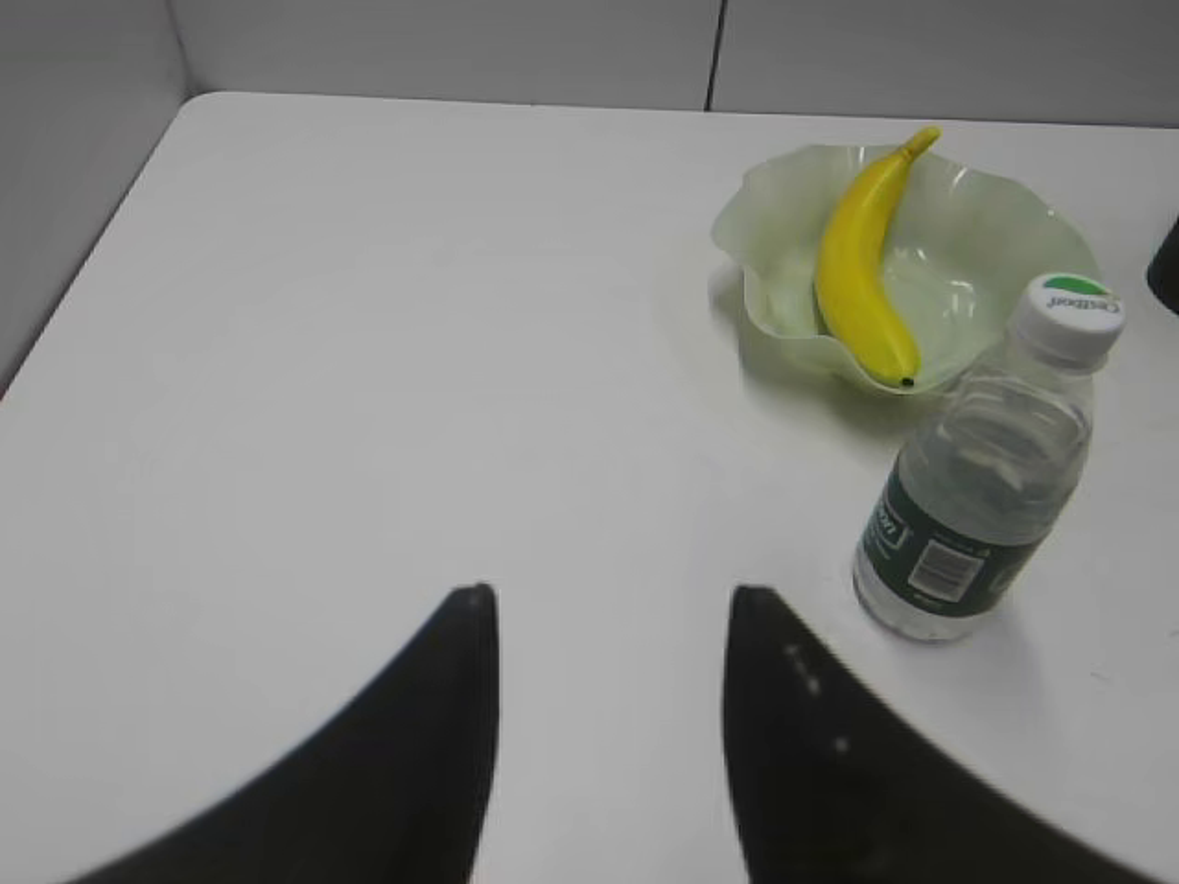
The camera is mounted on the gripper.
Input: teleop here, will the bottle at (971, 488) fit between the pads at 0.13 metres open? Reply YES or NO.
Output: YES
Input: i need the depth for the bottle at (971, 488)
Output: Looks like 329 millimetres.
